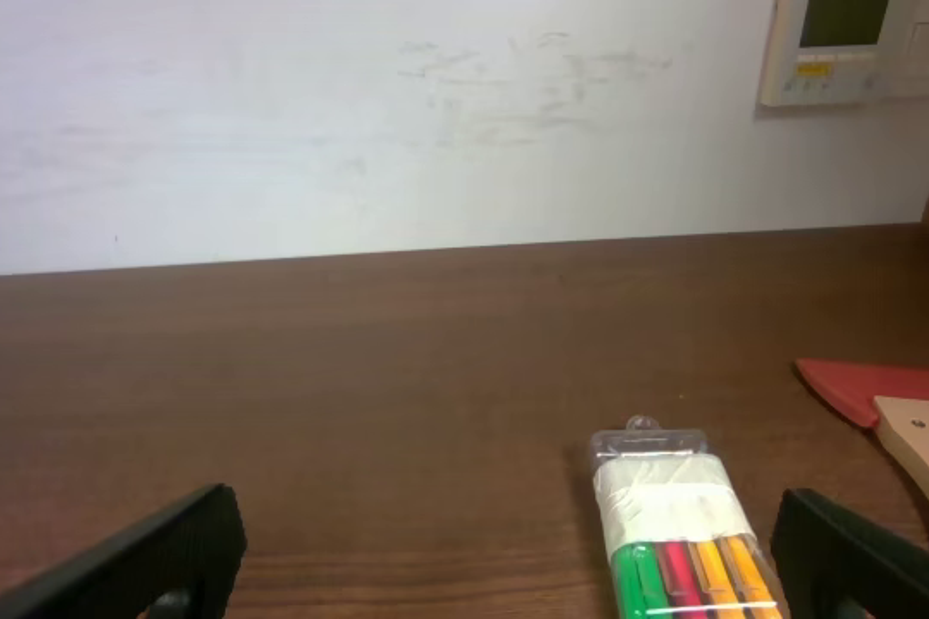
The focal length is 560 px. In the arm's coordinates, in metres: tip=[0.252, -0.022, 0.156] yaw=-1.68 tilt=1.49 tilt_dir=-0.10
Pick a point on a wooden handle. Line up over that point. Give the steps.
Wooden handle: at (914, 432)
Where the gripper would land: below the image
Error right in the image ≈ 0.239 m
Error up in the image ≈ 0.187 m
Image right, in the arm's axes = (cos(yaw), sin(yaw)) = (cos(-1.68), sin(-1.68)) = (-0.109, -0.994)
Image up, in the arm's axes = (-sin(yaw), cos(yaw)) = (0.994, -0.109)
Move = error right × image right + error up × image up = 0.239 × (-0.109, -0.994) + 0.187 × (0.994, -0.109) = (0.160, -0.258) m
New position = tip + move = (0.252, -0.022) + (0.160, -0.258) = (0.412, -0.280) m
Distance to move = √(0.160² + (-0.258)²) = 0.304 m
Lined up before the move (within 0.02 m)? 0.304 ≥ 0.02, so no
